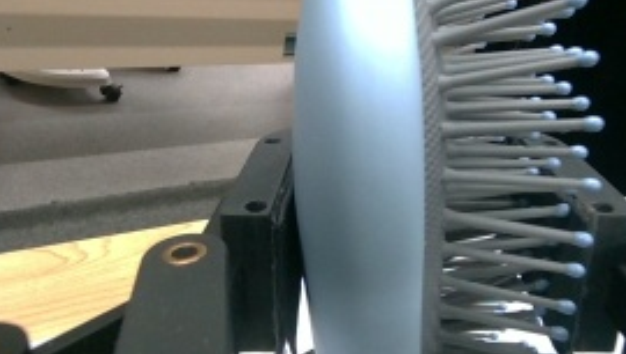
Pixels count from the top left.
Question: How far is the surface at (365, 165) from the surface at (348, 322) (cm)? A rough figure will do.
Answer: They're about 2 cm apart.

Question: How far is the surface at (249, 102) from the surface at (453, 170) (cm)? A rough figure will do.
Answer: They're about 184 cm apart.

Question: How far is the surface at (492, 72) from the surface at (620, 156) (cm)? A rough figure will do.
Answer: They're about 150 cm apart.

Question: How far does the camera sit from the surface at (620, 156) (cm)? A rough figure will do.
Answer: About 134 cm from the camera.

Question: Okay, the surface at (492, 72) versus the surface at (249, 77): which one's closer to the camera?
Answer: The surface at (492, 72) is closer to the camera.

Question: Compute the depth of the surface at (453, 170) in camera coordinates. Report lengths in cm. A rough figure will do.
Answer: I'd estimate 8 cm.

